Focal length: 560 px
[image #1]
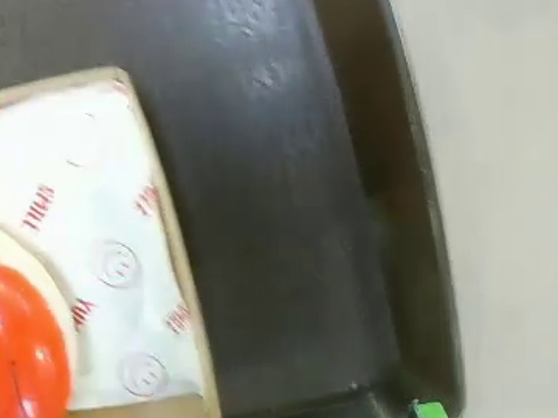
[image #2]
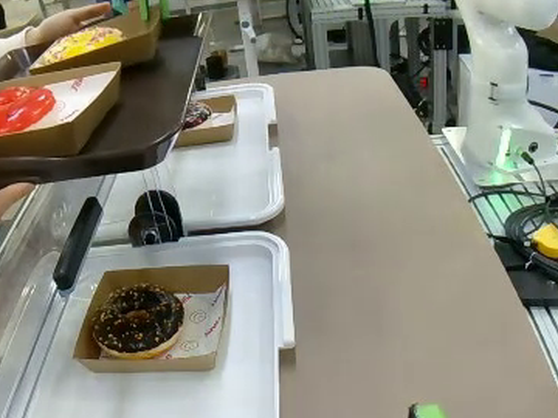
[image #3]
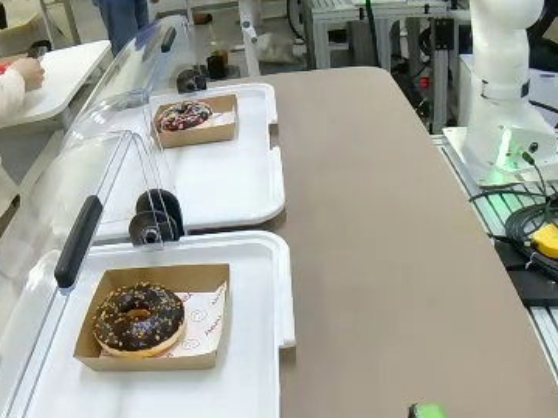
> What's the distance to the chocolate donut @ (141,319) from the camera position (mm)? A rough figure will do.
535 millimetres
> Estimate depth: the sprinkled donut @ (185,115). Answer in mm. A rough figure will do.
918 millimetres
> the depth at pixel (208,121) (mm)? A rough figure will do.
924 millimetres
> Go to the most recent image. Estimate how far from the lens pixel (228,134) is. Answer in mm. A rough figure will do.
886 millimetres
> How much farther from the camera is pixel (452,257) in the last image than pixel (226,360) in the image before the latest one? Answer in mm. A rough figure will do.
107 millimetres
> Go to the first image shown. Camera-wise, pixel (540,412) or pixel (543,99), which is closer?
Pixel (543,99)
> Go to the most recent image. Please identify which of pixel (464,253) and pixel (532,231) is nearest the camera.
Pixel (464,253)
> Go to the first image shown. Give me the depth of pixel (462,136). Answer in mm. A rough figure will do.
406 millimetres
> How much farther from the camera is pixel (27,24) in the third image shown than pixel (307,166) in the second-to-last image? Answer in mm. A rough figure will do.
2891 millimetres
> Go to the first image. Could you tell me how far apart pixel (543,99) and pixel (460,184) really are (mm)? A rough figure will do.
96 millimetres
